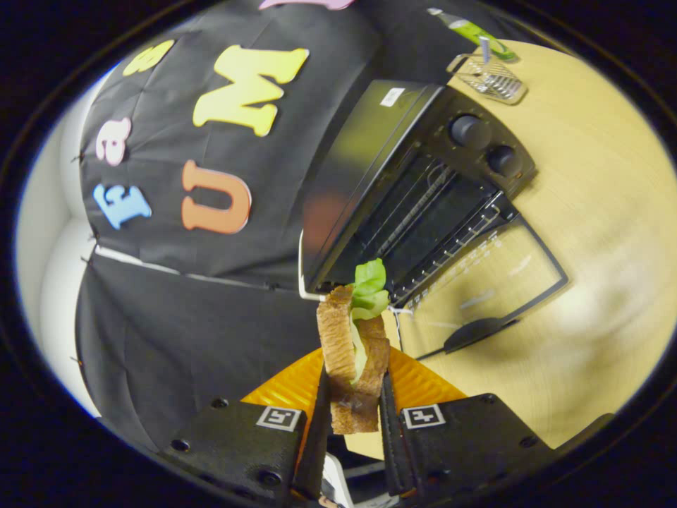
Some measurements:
Q1. Is the spot at pixel (182, 149) farther from the camera than the orange plate at (293, 387), or is it the other way around?
A1. The spot at pixel (182, 149)

Q2. Which is closer to the camera if you compare the spot at pixel (269, 184) and the spot at pixel (340, 127)?
A2. The spot at pixel (340, 127)

Q3. The spot at pixel (278, 221) and the spot at pixel (230, 106): which is further from the camera?
A3. The spot at pixel (278, 221)

Q4. What's the distance from my viewpoint to the spot at pixel (228, 116)?
A4. 51.5cm

